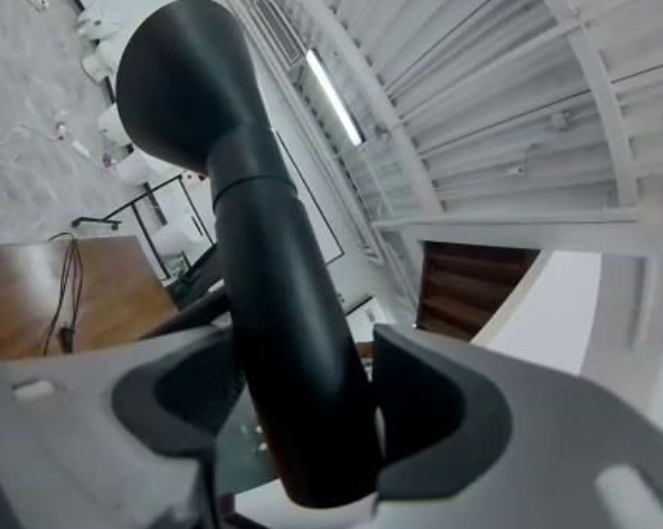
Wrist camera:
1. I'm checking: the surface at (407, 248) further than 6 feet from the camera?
Yep.
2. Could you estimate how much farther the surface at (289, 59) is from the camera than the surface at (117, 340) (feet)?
6.2
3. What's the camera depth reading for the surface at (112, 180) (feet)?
6.0
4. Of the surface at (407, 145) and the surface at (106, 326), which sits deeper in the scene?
surface at (407, 145)
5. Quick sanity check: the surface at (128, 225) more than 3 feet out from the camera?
Yep.
